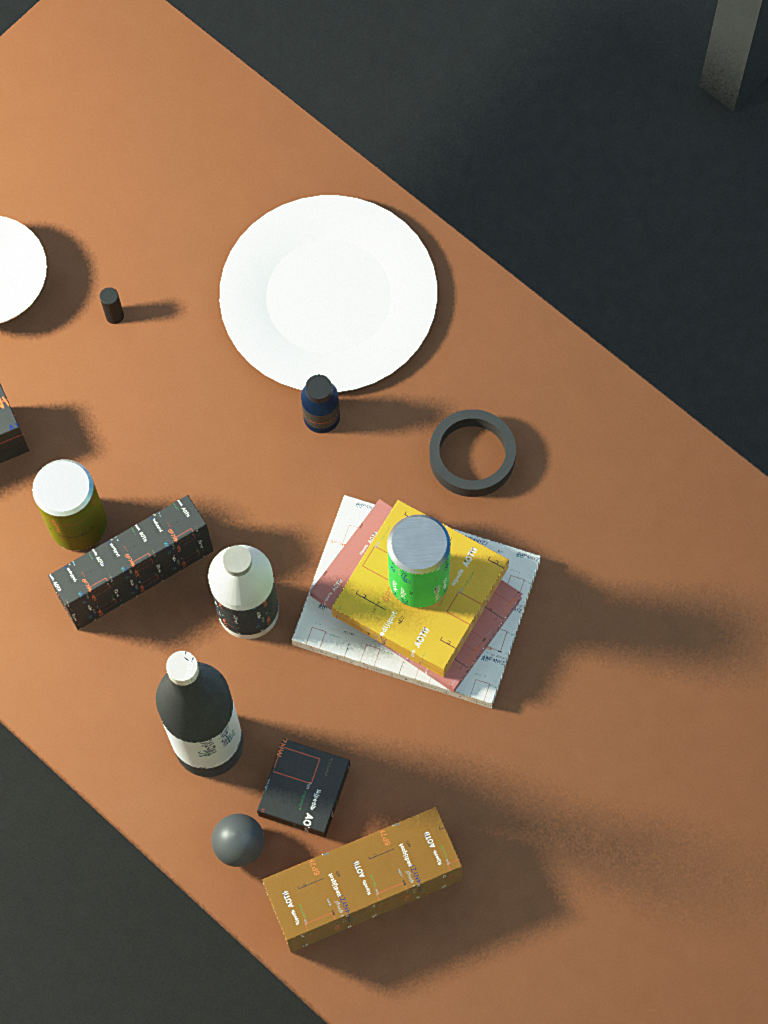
1. How much farther from the viewer is the surface at (655,7) than the bottle at (244,591) (metres)?
1.18
2. Tell me how far into the scene the can at (70,504) sits, measured from the camera. [metres]
2.43
3. distance camera the plate at (328,292)
[metres]
2.65
